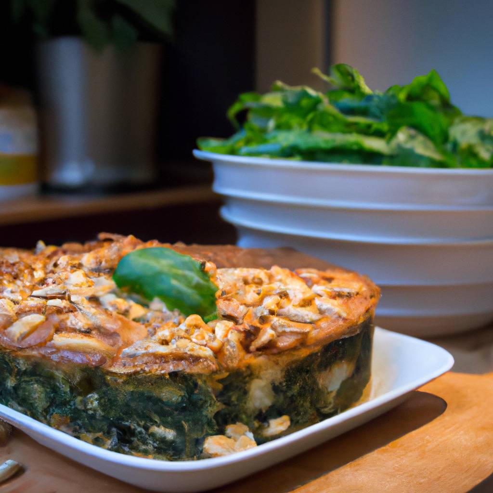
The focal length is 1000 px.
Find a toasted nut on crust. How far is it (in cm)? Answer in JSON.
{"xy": [80, 343], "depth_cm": 39.1}
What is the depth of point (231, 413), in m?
0.391
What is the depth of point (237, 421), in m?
0.392
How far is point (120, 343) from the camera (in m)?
0.401
